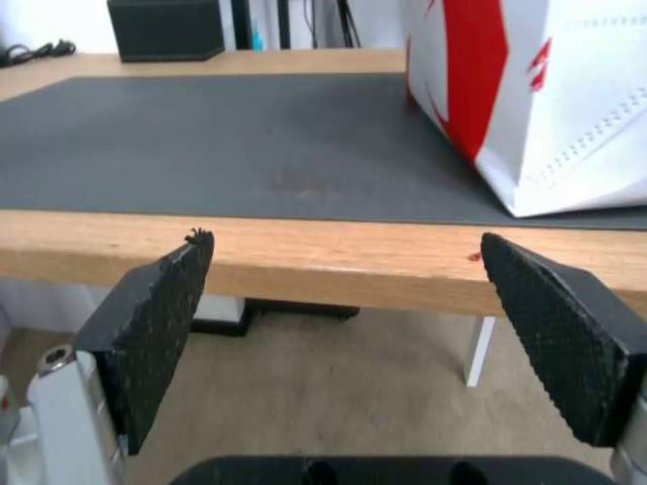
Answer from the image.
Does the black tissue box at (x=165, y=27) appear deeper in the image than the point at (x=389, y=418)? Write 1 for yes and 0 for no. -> 0
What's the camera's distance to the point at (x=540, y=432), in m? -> 0.960m
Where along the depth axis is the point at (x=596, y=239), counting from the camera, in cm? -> 24.0cm
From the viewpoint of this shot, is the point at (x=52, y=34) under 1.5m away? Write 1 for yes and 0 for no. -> 1
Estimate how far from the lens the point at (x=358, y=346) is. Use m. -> 1.186m
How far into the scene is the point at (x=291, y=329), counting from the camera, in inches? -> 49.1in
